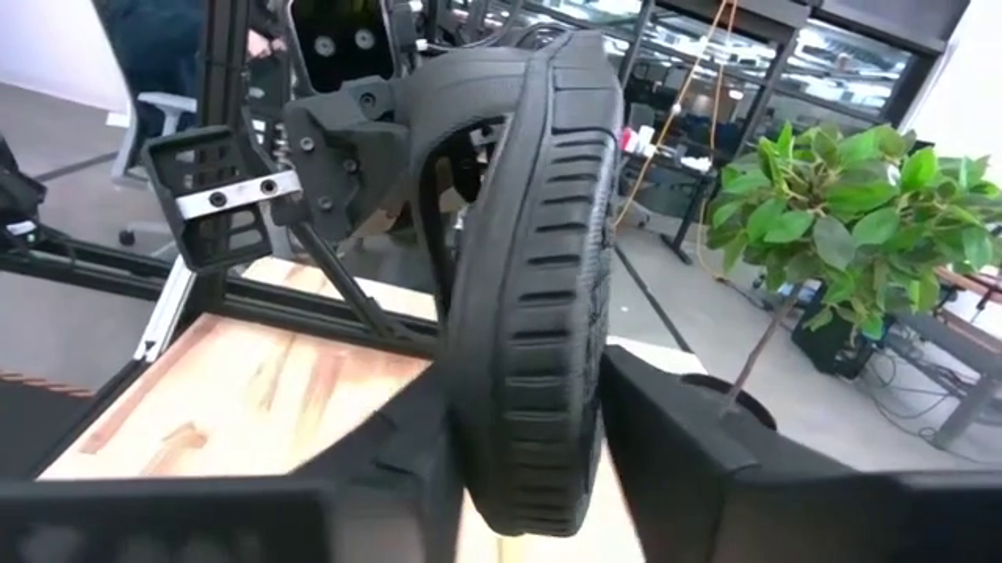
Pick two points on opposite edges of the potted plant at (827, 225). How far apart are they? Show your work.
True size ≈ 21.5 cm
Edges: (782, 132), (880, 335)
Apparent size = √((880 − 782)² + (335 − 132)²) = 225 px
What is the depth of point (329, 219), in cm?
20.0
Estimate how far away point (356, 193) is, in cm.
19.8
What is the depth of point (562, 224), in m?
0.08
